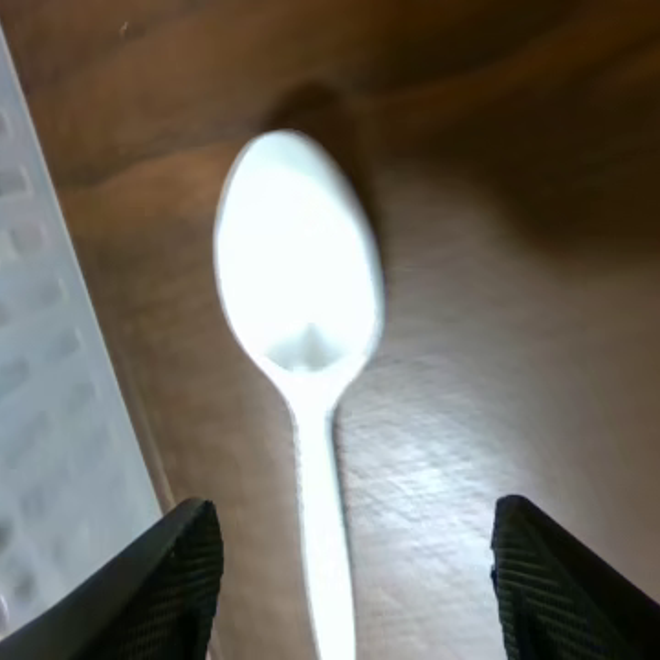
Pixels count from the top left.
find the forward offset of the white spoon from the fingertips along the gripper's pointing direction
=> 6.2 centimetres.
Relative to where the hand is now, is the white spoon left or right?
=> Left.
